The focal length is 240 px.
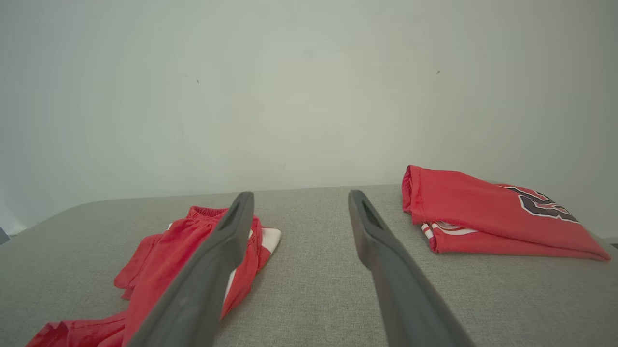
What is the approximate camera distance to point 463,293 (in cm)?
23.2

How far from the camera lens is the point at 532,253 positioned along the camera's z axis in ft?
0.868

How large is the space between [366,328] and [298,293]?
0.255 ft

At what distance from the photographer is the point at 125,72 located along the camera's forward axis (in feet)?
1.969

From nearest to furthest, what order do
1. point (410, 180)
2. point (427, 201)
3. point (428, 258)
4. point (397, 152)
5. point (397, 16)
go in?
1. point (428, 258)
2. point (427, 201)
3. point (410, 180)
4. point (397, 16)
5. point (397, 152)

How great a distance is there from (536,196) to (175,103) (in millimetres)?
794

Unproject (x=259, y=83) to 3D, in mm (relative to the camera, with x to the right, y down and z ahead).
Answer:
(-125, -267, 573)

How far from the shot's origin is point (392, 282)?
6.9 centimetres

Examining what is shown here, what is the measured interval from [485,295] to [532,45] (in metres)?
0.570

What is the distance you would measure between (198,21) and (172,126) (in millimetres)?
273

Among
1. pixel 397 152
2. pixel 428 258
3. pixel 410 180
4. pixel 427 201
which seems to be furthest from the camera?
pixel 397 152

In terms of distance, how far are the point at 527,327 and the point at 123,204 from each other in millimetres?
709

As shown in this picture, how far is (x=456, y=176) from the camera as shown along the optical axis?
1.211 ft

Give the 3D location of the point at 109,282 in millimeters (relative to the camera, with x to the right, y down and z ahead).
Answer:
(-258, 116, 290)

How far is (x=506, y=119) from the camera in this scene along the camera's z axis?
536 mm

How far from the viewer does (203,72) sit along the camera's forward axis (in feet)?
1.894

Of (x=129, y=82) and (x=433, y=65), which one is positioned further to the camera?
(x=129, y=82)

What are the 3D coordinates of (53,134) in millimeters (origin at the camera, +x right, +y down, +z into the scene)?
(-819, -183, 702)

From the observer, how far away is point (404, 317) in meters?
0.059

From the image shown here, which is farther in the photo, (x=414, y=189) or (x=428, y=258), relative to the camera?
(x=414, y=189)

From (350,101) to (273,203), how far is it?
317 mm

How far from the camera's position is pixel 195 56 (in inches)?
22.24

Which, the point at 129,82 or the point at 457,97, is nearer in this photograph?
the point at 457,97
